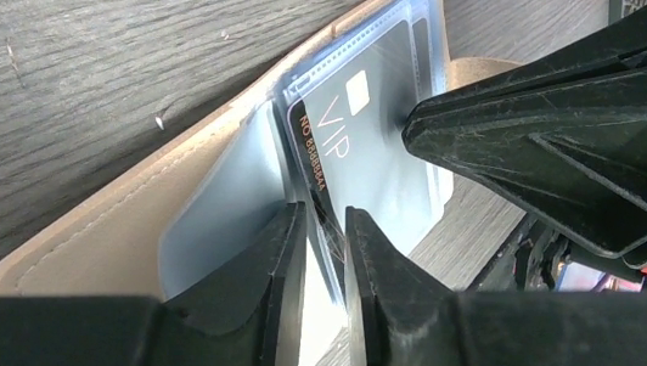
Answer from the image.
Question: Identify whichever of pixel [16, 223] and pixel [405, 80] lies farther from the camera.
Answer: Looks like pixel [405, 80].

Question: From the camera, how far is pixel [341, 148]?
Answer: That's 15.6 cm.

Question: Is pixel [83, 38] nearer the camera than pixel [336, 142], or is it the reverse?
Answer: Looks like pixel [83, 38].

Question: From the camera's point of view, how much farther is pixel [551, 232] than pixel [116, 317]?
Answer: About 35.7 cm further away.

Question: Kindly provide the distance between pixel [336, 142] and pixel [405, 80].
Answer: It's about 3.9 cm.

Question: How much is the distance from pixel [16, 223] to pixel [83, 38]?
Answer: Around 3.6 cm, point to point.

